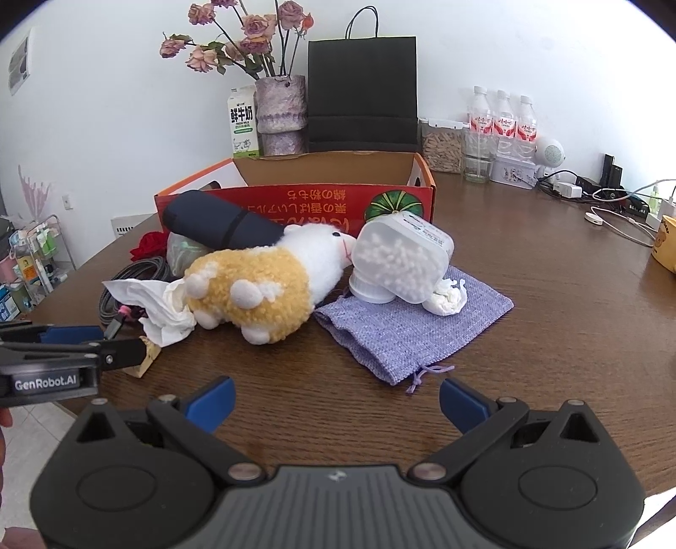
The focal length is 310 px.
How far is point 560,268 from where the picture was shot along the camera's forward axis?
295 millimetres

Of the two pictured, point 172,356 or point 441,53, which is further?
point 441,53

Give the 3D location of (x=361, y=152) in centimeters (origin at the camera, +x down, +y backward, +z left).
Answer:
(-25.1, -47.3, -3.8)

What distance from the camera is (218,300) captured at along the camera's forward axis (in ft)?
0.675

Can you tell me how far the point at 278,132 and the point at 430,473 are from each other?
0.787 metres

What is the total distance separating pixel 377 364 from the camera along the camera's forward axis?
0.190m

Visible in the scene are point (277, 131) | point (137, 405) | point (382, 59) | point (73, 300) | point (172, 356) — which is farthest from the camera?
point (277, 131)

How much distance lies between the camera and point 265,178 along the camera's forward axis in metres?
0.523

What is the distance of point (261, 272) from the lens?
0.188 meters

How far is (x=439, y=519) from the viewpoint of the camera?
0.042 m

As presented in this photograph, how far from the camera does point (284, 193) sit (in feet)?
0.996

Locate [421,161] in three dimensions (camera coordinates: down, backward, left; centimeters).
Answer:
(-20.4, -40.2, -11.6)

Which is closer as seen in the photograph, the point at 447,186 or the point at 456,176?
the point at 447,186

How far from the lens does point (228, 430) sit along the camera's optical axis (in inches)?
6.38

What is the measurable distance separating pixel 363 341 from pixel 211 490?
6.08 inches

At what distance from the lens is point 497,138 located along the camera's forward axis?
0.565 m

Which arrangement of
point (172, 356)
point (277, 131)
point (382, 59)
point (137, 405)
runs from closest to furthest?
1. point (137, 405)
2. point (172, 356)
3. point (382, 59)
4. point (277, 131)

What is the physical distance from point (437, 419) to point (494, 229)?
310 mm

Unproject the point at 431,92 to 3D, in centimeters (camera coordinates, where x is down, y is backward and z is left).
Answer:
(-53.3, -63.0, -23.2)

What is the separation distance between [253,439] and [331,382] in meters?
0.060

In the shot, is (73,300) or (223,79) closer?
(73,300)

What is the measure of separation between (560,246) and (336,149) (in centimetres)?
53.3

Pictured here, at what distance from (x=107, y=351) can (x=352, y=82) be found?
27.56 inches
